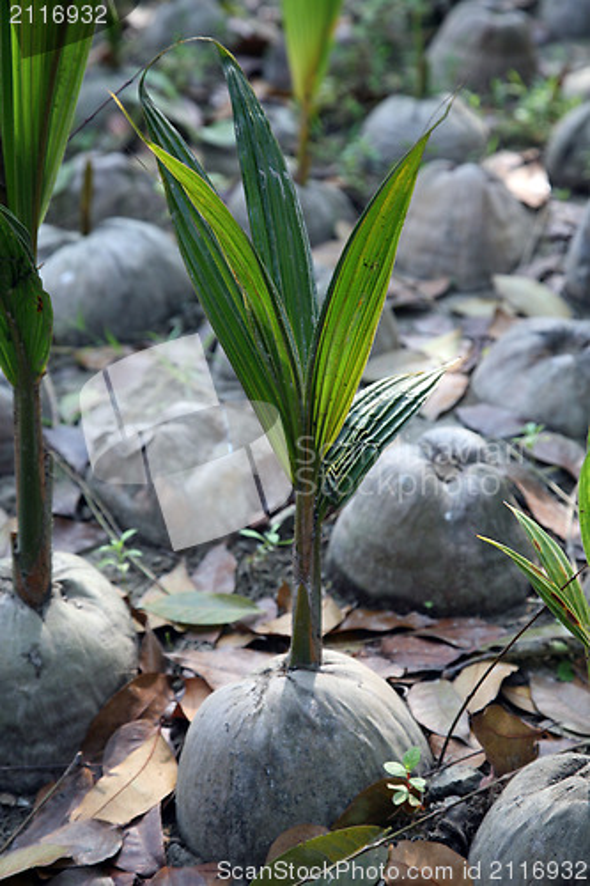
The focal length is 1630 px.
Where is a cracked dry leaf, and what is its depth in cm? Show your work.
Pixel: (131, 785)
Edges: (73, 819), (172, 753)
Size in pixels = sqrt((172 - 73)^2 + (819 - 753)^2) = 119 px
True size ≈ 11.0 cm
Distance = focal length * true size / size in pixels = 1630 * 11.0 / 119 = 150.7 cm
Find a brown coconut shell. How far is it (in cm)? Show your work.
Pixel: (286, 753)
Edges: (178, 819), (392, 690)
Size in pixels = sqrt((392 - 178)^2 + (819 - 690)^2) = 250 px
True size ≈ 21.7 cm
Distance = focal length * true size / size in pixels = 1630 * 21.7 / 250 = 141.5 cm
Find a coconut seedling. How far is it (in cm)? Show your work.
Pixel: (325, 456)
Edges: (218, 45), (261, 860)
Size in pixels = sqrt((261 - 218)^2 + (860 - 45)^2) = 816 px
True size ≈ 70.1 cm
Distance = focal length * true size / size in pixels = 1630 * 70.1 / 816 = 140.0 cm
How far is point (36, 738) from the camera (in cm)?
156.0
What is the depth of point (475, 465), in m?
1.773
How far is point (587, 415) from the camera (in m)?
2.022
